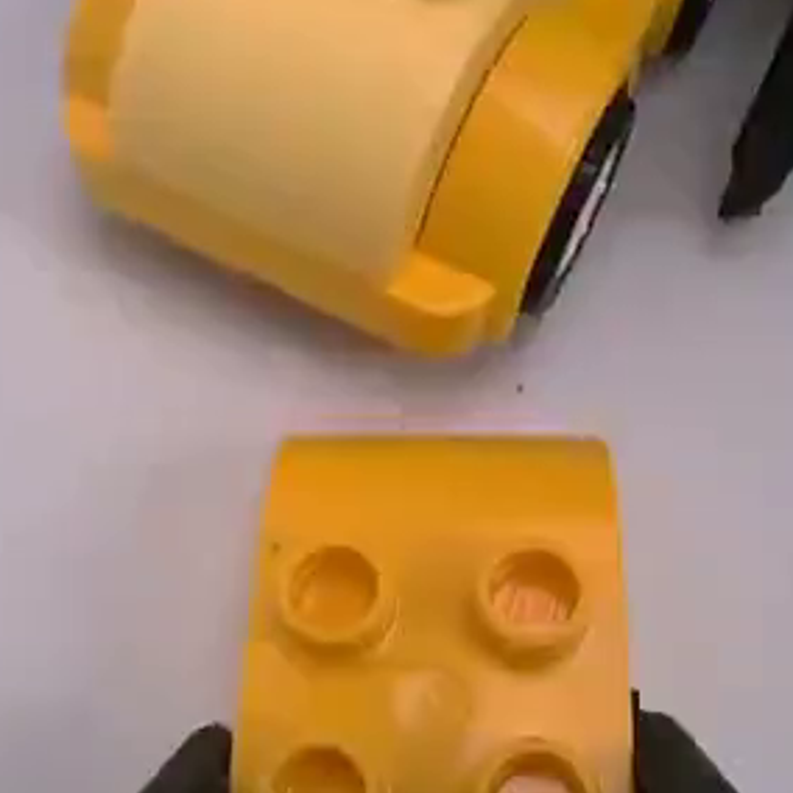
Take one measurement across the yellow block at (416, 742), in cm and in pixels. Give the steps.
Real span ≈ 3.1 cm
Opposite edges: (235, 742), (629, 742)
Apparent span = 629 − 235 = 394 px
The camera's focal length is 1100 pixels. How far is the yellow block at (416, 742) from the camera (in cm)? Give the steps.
Depth = focal length × real span ÷ apparent span = 1100 × 3.1 ÷ 394 = 8.7 cm
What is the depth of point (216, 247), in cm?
11.5
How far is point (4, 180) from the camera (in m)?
0.135
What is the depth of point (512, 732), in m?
0.086
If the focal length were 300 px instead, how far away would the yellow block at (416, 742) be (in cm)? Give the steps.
Depth = focal length × real span ÷ apparent span = 300 × 3.1 ÷ 394 = 2.4 cm
